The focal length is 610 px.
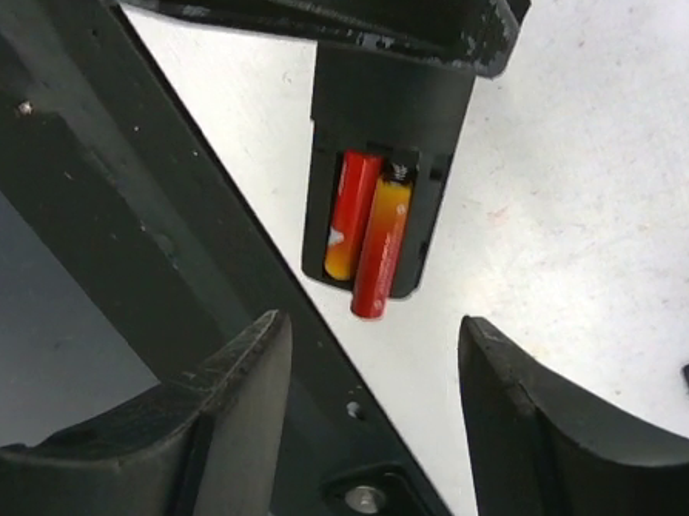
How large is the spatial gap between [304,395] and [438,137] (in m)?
0.305

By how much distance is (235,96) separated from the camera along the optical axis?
0.320m

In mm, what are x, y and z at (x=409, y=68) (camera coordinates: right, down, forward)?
(15, -43, 136)

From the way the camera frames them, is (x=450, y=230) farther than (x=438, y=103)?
Yes

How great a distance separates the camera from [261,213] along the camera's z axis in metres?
0.354

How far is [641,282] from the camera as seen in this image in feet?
1.083

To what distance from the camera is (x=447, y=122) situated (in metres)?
0.144

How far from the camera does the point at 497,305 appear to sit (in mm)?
356

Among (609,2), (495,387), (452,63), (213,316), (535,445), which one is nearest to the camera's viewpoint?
(535,445)

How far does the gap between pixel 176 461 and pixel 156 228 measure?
12.57 inches

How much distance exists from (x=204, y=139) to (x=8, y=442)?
32.5cm

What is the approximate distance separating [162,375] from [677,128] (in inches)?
14.05

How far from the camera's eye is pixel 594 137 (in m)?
0.294

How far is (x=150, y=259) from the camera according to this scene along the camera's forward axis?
383mm

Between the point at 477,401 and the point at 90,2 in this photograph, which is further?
the point at 90,2

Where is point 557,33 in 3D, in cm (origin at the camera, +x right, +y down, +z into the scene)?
(9.8, -10.4, 27.2)

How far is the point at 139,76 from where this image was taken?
1.063ft

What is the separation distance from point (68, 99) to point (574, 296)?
0.993ft

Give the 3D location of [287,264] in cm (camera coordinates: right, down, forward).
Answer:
(-3.4, 0.4, 37.0)

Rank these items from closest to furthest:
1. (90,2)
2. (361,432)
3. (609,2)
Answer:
(609,2)
(90,2)
(361,432)

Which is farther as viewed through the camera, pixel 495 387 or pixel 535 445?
pixel 495 387

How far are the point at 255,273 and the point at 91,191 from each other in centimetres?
10.6

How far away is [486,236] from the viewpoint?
0.334 metres
